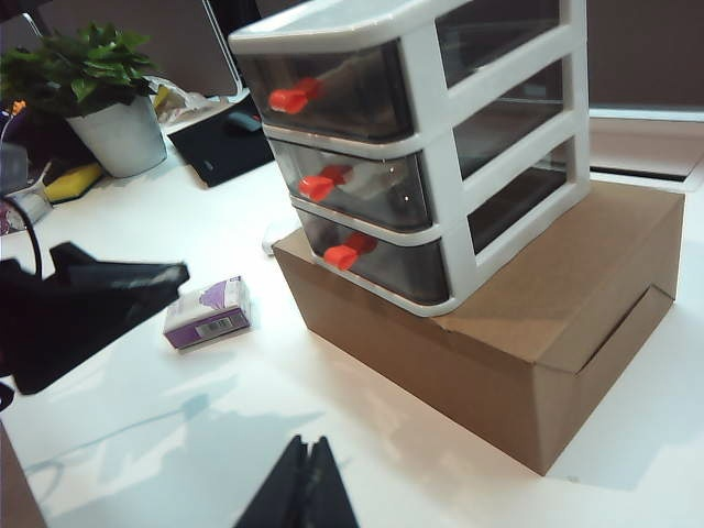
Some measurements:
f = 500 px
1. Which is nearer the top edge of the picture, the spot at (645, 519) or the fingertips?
The fingertips
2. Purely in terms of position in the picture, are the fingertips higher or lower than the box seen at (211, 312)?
Lower
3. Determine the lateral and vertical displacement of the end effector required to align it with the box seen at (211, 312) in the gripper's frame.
Left: 13.2 cm and down: 19.8 cm
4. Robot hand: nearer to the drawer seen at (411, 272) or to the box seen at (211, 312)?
The drawer
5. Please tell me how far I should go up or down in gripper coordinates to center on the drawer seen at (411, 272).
Down: 7.0 cm
